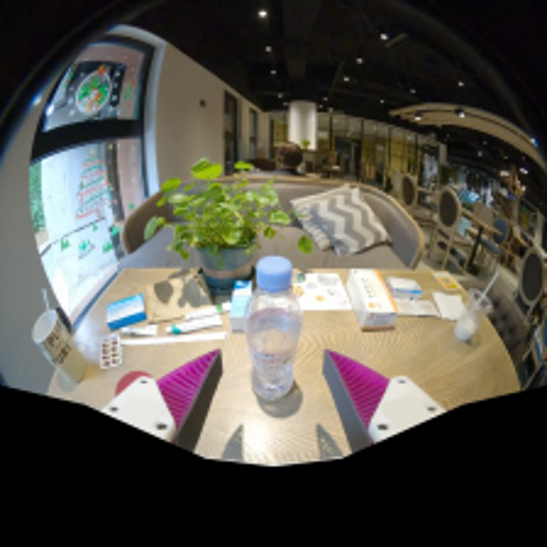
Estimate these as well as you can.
How far into the scene is the zigzag cushion @ (343, 220), counting from the camera? [cm] Roughly is fine. Format: JSON
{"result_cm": 117}
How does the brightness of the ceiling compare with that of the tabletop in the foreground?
The ceiling is much darker than the tabletop.
ok so the point at (426, 150) and the spot @ (306, 421), which one is further away from the camera in this shot
Format: JSON
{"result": "point at (426, 150)"}
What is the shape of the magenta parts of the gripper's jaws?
Roughly triangular.
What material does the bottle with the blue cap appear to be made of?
It appears to be made of clear plastic.
